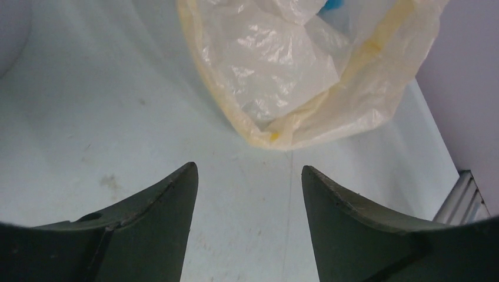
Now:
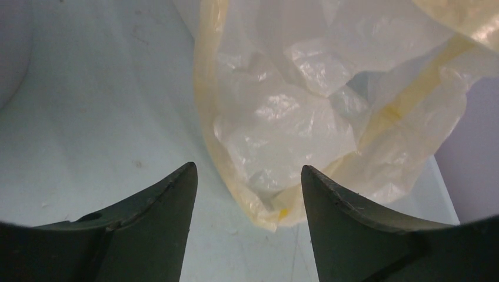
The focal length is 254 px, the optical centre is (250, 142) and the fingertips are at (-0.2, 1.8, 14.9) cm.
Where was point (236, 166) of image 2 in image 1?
[228, 97]
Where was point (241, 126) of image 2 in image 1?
[227, 57]
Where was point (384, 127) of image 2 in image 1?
[365, 60]
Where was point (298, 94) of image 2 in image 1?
[274, 22]
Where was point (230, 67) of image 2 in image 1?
[211, 3]
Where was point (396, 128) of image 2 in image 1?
[377, 60]
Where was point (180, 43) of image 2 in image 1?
out of view
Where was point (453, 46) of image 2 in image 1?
out of view
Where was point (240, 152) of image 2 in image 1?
[230, 83]
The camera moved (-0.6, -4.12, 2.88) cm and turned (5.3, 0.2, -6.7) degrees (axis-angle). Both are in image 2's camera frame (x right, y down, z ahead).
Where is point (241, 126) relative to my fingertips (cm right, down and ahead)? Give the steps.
Match in image 1: (227, 57)
Lens distortion: small
Corrected for the turn = (227, 57) rotated by (-5.3, -0.2, 6.7) degrees = (235, 80)
Disparity in y = 80 − 126 = -46 px
Pixels from centre = 80 − 142 = -62 px
Depth = (focal length × move down − pixels from centre × move ahead) / disparity = (254 × (-4.12) − (-62) × 2.88) / (-46) = (-1046.48 − (-178.56)) / (-46) = -867.92 / (-46) = 18.9 cm
Right of the camera = (x − centre x) × depth / focal length = (241 − 250) × 18.9 / 254 = -0.7 cm
Down from the camera = (y − centre y) × depth / focal length = (126 − 142) × 18.9 / 254 = -1.2 cm
Offset = (right, down, depth) − fingertips = (-0.7, -1.2, 18.9) − (-0.2, 1.8, 14.9) = (-0.5, -3.0, 4.0) cm
Would closing now pinch that exact spot? no
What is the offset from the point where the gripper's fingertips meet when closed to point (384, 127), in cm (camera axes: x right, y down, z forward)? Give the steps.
Match in image 1: (365, 60)
Lens distortion: small
Corrected for the turn = (365, 60) rotated by (-5.3, -0.2, 6.7) degrees = (369, 99)
Disparity in y = 99 − 127 = -28 px
Pixels from centre = 99 − 142 = -43 px
Depth = (focal length × move down − pixels from centre × move ahead) / disparity = (254 × (-4.12) − (-43) × 2.88) / (-28) = (-1046.48 − (-123.84)) / (-28) = -922.64 / (-28) = 33.0 cm
Right of the camera = (x − centre x) × depth / focal length = (384 − 250) × 33.0 / 254 = 17.4 cm
Down from the camera = (y − centre y) × depth / focal length = (127 − 142) × 33.0 / 254 = -1.9 cm
Offset = (right, down, depth) − fingertips = (17.4, -1.9, 33.0) − (-0.2, 1.8, 14.9) = (17.6, -3.7, 18.1) cm
Would closing now pinch that exact spot? no
